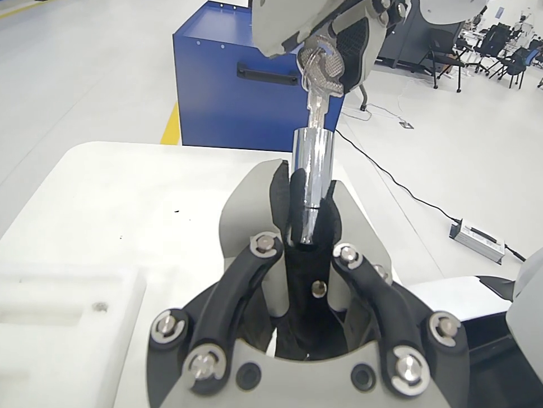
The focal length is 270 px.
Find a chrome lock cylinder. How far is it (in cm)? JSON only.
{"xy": [312, 168], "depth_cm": 12.3}
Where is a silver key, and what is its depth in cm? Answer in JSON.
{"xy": [319, 77], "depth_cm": 13.2}
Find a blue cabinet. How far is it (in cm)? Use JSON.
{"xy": [218, 77], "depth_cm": 60.9}
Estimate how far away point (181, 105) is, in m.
0.636
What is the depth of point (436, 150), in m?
2.363
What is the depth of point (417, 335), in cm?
6.8
